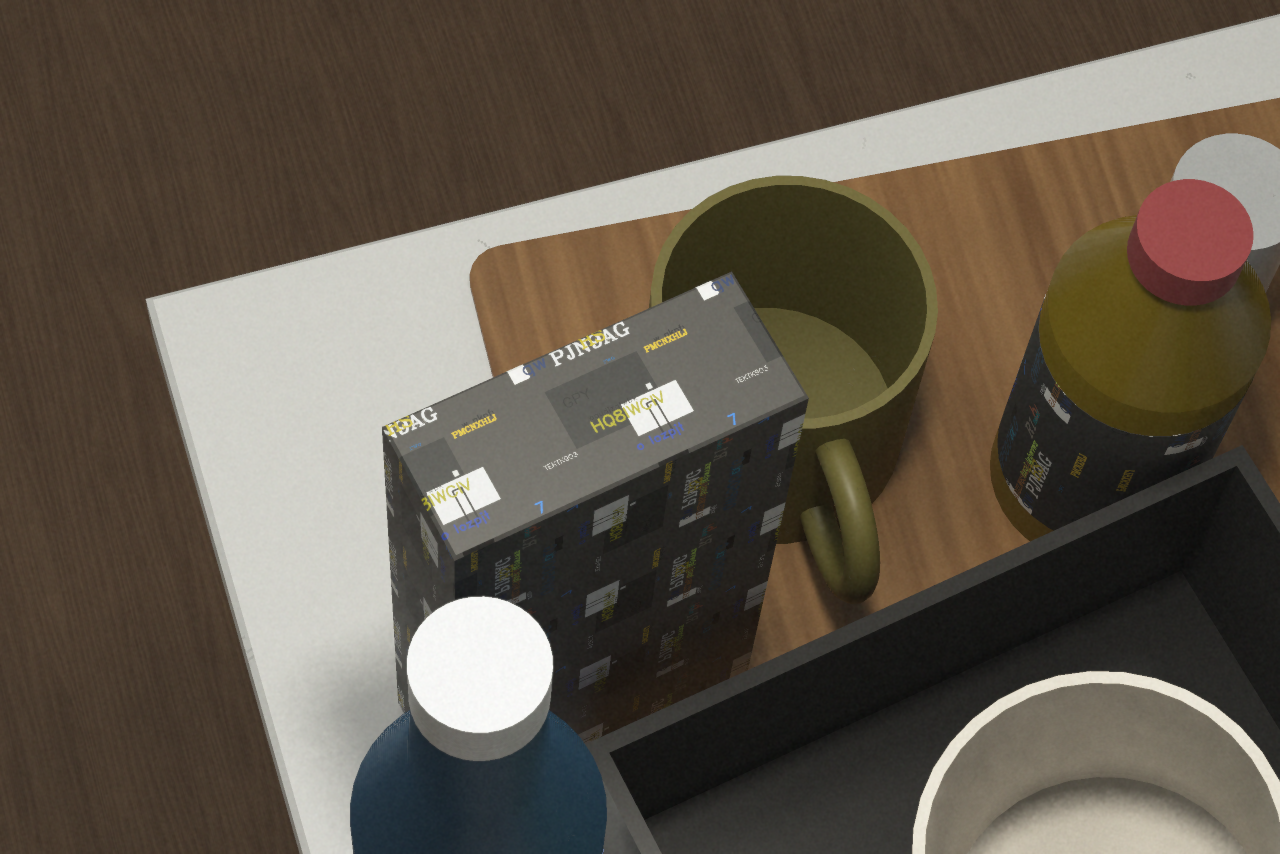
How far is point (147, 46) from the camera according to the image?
191.9 centimetres

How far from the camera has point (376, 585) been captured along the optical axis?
87.9 centimetres

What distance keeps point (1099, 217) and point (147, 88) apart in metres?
1.07

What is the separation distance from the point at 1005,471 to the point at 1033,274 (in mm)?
80

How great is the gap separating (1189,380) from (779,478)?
0.405ft

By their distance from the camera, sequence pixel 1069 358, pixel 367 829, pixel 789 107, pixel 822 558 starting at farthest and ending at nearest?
1. pixel 789 107
2. pixel 822 558
3. pixel 1069 358
4. pixel 367 829

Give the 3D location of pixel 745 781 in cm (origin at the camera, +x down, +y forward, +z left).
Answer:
(10.0, 85.2, -3.0)

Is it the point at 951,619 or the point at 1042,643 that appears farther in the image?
the point at 1042,643

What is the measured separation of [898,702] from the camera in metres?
0.86

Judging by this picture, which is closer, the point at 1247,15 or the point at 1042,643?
the point at 1042,643

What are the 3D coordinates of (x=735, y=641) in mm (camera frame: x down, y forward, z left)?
(59, 837, -26)

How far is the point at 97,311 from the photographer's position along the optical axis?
183.5 cm

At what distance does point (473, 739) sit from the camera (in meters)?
0.62

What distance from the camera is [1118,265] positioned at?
0.79 m

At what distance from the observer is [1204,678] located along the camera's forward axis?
2.865ft

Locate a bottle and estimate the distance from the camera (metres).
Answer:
(1133, 358), 0.793 metres

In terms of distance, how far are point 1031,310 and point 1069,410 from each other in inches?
4.37

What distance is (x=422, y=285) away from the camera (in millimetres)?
923
